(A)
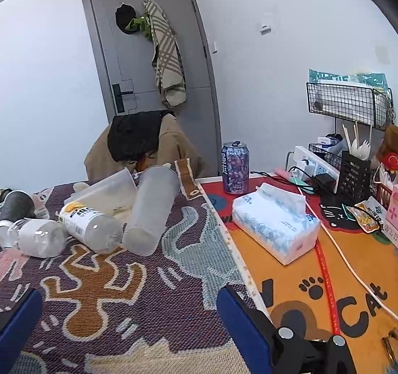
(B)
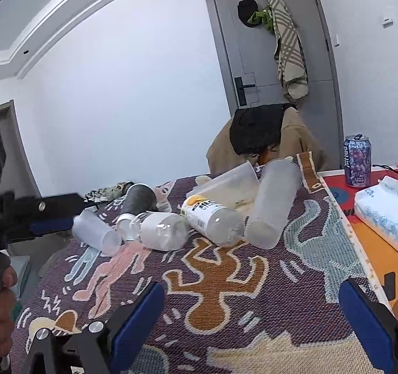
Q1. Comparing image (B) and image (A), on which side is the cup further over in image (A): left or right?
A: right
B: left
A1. B: left

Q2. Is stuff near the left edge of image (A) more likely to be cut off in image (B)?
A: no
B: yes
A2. A: no

